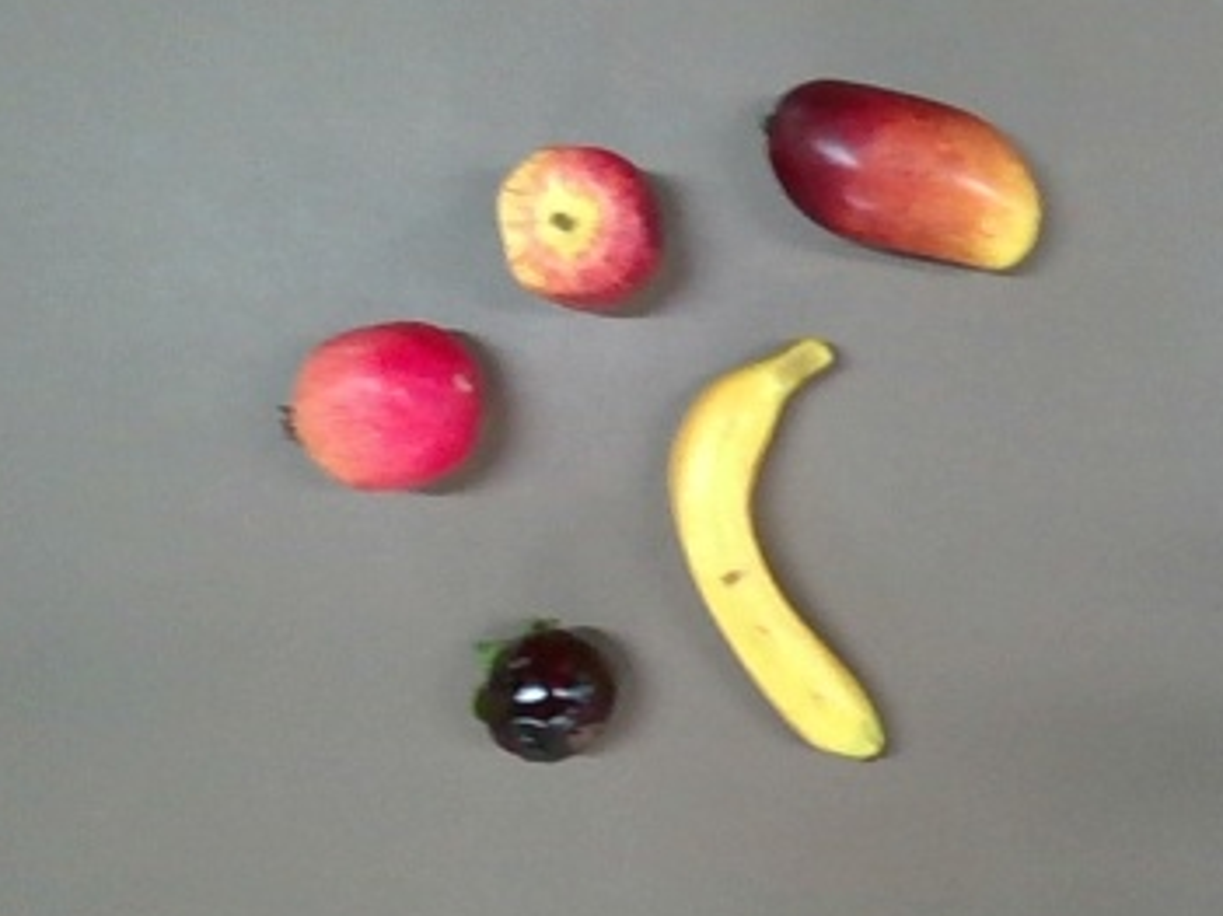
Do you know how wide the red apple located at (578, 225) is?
Approximately 66 mm.
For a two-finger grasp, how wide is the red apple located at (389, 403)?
Approximately 78 mm.
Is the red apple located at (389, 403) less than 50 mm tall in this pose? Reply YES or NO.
NO.
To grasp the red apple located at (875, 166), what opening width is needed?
Approximately 61 mm.
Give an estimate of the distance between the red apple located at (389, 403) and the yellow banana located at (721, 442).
Approximately 141 mm.
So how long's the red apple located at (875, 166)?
Approximately 119 mm.
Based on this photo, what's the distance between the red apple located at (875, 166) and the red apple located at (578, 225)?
Approximately 125 mm.
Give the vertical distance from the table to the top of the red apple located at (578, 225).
Approximately 62 mm.
